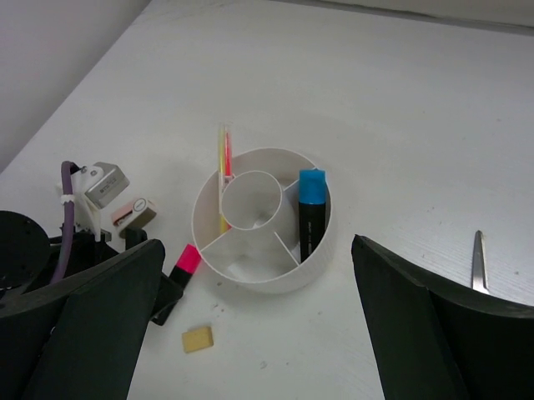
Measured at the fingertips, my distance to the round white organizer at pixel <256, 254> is 9 inches.
